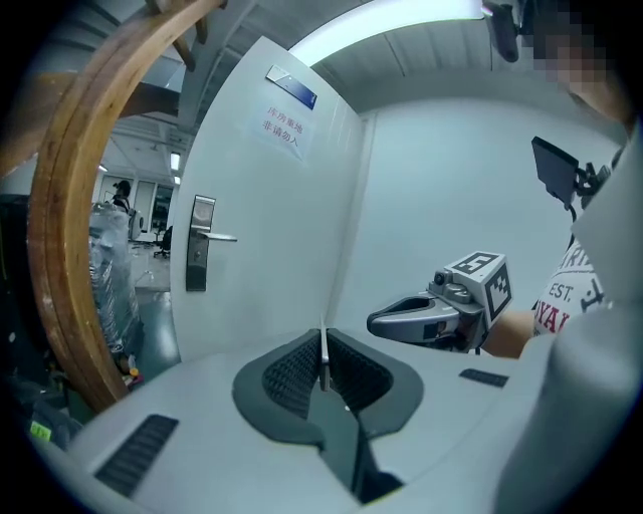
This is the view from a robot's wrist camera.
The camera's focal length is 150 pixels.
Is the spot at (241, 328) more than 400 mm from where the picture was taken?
Yes
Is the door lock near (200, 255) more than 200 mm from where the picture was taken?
Yes
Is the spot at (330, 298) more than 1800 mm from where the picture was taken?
No
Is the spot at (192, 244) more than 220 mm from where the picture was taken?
Yes
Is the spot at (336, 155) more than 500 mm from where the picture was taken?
Yes
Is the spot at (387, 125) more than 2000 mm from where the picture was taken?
No
